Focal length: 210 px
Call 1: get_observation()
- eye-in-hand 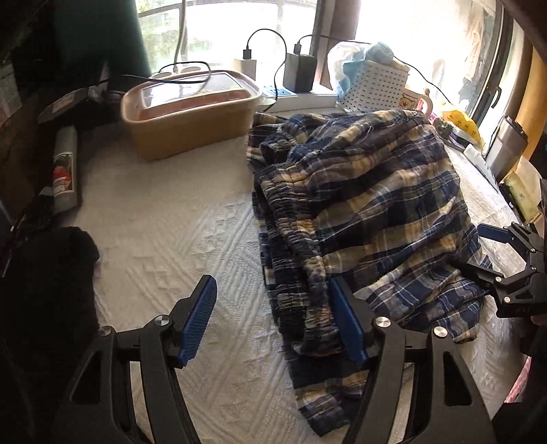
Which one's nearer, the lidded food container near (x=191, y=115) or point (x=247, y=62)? the lidded food container near (x=191, y=115)
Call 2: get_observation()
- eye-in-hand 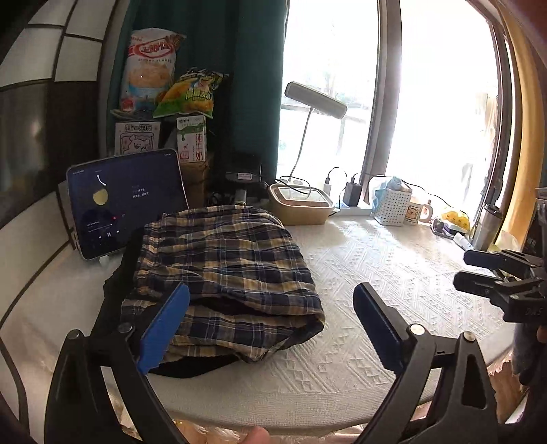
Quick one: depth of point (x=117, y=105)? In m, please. 0.358 m
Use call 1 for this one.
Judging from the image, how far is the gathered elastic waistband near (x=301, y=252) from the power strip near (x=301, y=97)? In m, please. 0.288 m
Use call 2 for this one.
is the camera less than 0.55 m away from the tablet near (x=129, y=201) yes
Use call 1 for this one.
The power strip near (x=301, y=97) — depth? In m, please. 0.293 m
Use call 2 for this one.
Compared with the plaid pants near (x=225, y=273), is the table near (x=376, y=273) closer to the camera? no
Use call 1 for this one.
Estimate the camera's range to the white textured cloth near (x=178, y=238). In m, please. 0.156 m
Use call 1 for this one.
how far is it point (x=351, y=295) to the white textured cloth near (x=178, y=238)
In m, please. 0.132 m
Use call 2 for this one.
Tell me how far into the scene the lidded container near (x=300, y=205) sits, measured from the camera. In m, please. 0.508 m
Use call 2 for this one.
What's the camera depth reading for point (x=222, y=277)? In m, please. 0.231 m
